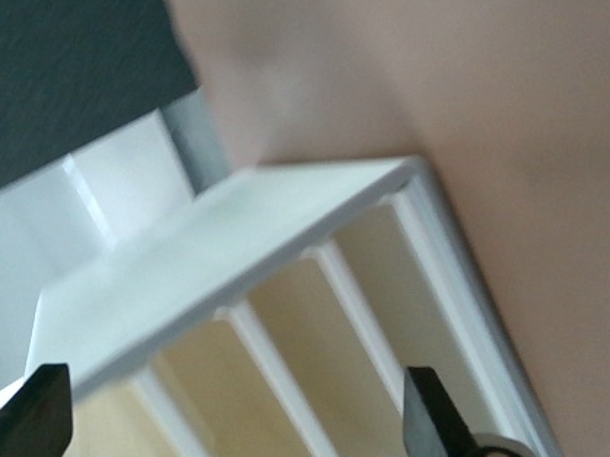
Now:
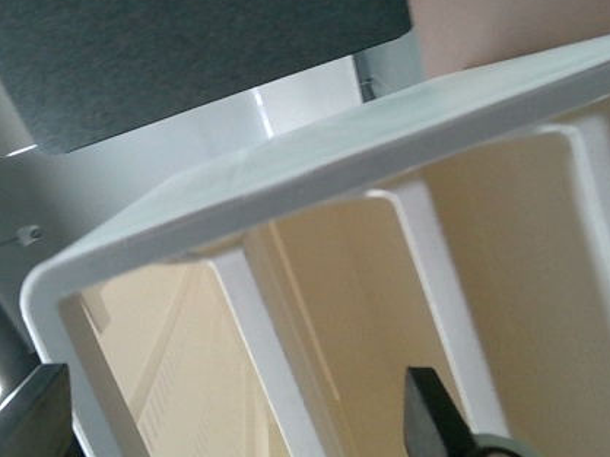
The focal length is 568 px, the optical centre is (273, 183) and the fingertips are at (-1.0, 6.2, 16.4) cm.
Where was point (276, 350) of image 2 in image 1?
[179, 421]
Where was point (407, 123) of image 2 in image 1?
[228, 263]
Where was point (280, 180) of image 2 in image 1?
[163, 324]
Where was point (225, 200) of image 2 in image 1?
[131, 344]
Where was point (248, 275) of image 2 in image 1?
[153, 381]
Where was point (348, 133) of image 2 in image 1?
[190, 263]
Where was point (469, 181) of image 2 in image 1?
[272, 284]
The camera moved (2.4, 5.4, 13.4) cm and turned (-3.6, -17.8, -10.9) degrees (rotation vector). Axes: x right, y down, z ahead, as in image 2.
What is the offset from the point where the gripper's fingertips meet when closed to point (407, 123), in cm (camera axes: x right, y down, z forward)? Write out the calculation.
In image 1: (228, 263)
Lens distortion: small
With the camera's turn undone = (228, 263) rotated by (3.6, 17.8, 10.9) degrees = (394, 235)
Parallax in y = 235 − 123 = 112 px
Pixels from centre = 235 − 183 = 52 px
Depth = (focal length × move down − pixels from centre × move ahead) / parallax = (568 × 5.4 − 52 × 13.4) / 112 = (3067.2 − 696.8) / 112 = 2370.4 / 112 = 21.2 cm
Right of the camera = (x − centre x) × depth / focal length = (407 − 273) × 21.2 / 568 = 5.0 cm
Down from the camera = (y − centre y) × depth / focal length = (123 − 183) × 21.2 / 568 = -2.2 cm
From the fingertips = (right, down, depth) − fingertips = (5.0, -2.2, 21.2) − (-1.0, 6.2, 16.4) = (6.0, -8.4, 4.8) cm
Would the fingertips close on that exact spot? no
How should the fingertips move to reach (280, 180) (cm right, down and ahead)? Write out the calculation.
In image 1: (163, 324)
Lens distortion: small
With the camera's turn undone = (163, 324) rotated by (3.6, 17.8, 10.9) degrees = (320, 278)
Parallax in y = 278 − 180 = 98 px
Pixels from centre = 278 − 183 = 95 px
Depth = (focal length × move down − pixels from centre × move ahead) / parallax = (568 × 5.4 − 95 × 13.4) / 98 = (3067.2 − 1273) / 98 = 1794.2 / 98 = 18.3 cm
Right of the camera = (x − centre x) × depth / focal length = (280 − 273) × 18.3 / 568 = 0.2 cm
Down from the camera = (y − centre y) × depth / focal length = (180 − 183) × 18.3 / 568 = -0.1 cm
From the fingertips = (right, down, depth) − fingertips = (0.2, -0.1, 18.3) − (-1.0, 6.2, 16.4) = (1.2, -6.3, 1.9) cm
Would the fingertips close on that exact spot? no
